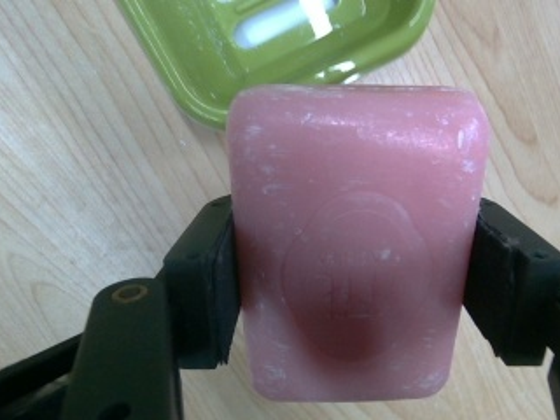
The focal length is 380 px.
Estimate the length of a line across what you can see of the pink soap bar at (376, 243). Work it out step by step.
True size: about 4.7 cm
Endpoints: (237, 243), (469, 243)
Apparent size = 469 - 237 = 232 px
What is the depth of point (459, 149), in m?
0.068
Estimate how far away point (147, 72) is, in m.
0.149
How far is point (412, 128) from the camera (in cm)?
6.7
